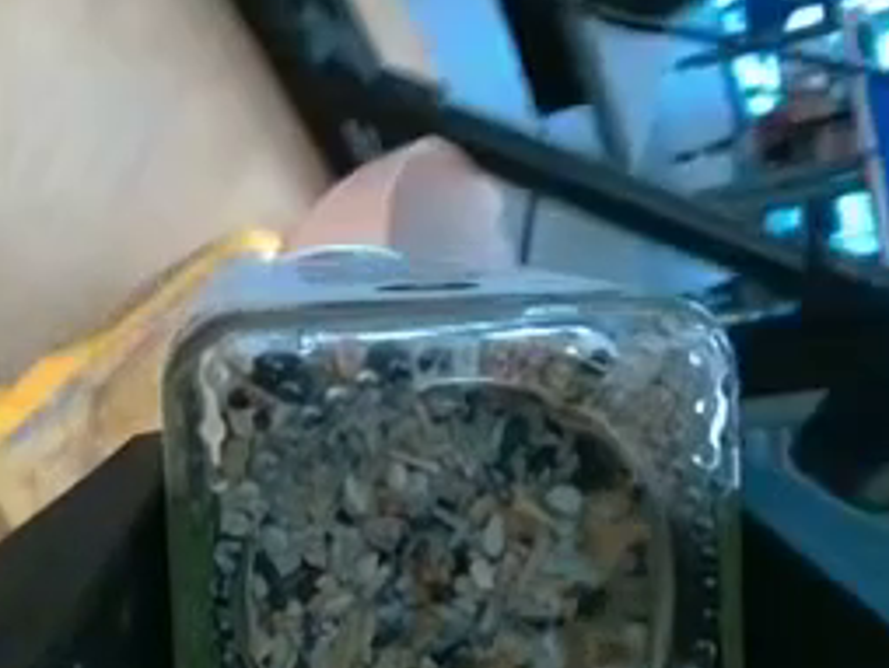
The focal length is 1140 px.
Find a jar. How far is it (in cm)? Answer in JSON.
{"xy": [456, 463], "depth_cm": 8.2}
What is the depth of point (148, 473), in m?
0.095
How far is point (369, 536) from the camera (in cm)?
8.2
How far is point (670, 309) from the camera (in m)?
0.084
